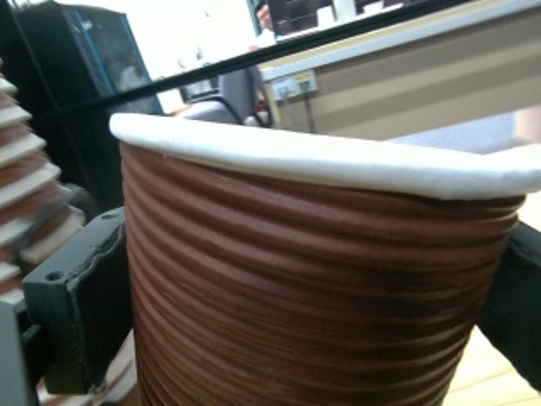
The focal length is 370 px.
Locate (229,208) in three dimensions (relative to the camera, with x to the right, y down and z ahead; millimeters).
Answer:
(-6, 1, 50)

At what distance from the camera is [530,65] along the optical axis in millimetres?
1384

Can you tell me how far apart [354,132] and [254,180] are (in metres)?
1.545

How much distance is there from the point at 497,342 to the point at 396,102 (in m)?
1.521

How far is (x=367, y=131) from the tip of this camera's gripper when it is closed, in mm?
1492

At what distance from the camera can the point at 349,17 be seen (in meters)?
1.479

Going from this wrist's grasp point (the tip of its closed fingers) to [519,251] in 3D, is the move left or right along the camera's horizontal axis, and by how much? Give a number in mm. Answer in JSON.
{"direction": "right", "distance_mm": 40}

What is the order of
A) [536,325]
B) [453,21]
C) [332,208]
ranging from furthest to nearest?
1. [453,21]
2. [536,325]
3. [332,208]

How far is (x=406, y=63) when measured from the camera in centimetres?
140.3

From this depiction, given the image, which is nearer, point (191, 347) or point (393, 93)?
point (191, 347)

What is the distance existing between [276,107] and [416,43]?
1.899 ft

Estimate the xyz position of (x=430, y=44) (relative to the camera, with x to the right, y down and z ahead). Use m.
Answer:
(0.597, -0.592, 1.371)

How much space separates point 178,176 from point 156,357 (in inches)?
1.43

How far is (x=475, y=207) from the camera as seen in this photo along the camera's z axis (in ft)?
0.169

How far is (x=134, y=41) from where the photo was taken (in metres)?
1.758

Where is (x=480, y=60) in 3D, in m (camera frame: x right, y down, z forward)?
(0.795, -0.540, 1.383)

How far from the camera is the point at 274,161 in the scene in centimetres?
4.6

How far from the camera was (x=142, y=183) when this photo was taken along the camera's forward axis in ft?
0.189

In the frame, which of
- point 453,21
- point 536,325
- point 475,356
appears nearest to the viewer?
point 536,325

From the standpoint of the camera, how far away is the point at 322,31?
103.4 cm

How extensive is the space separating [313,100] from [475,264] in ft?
4.902

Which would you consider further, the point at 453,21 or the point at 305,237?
the point at 453,21

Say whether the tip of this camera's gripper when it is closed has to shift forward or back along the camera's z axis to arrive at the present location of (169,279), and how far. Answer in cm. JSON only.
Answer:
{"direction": "back", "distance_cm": 5.4}

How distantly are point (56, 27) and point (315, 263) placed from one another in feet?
5.093

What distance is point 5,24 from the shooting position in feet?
3.755

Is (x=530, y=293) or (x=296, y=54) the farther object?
(x=296, y=54)

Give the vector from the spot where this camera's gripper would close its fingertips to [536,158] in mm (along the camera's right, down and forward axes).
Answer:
(242, -49, 232)
